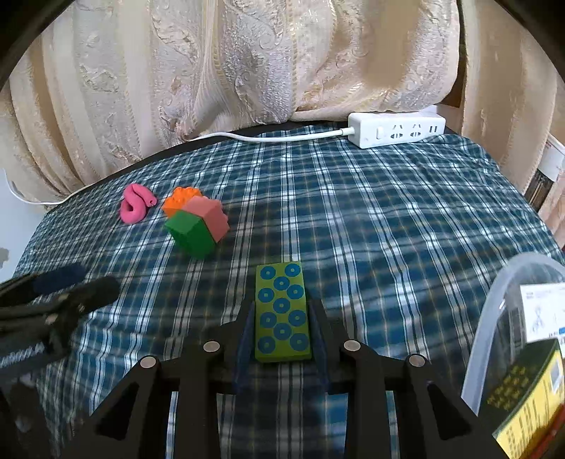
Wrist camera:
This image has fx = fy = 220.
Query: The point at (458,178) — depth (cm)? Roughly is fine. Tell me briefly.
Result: The point at (458,178) has a depth from the camera of 19 cm.
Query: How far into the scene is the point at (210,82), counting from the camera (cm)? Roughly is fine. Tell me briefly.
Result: The z-distance from the camera to the point at (210,82) is 23 cm.
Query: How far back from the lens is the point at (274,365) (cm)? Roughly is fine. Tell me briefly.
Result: The depth of the point at (274,365) is 11 cm.
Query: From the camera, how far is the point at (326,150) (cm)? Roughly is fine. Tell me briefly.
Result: From where the picture was taken, the point at (326,150) is about 25 cm away.
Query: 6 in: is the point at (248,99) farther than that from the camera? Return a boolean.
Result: True
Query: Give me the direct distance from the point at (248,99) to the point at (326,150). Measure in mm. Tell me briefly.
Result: The distance separating the point at (248,99) and the point at (326,150) is roughly 146 mm.
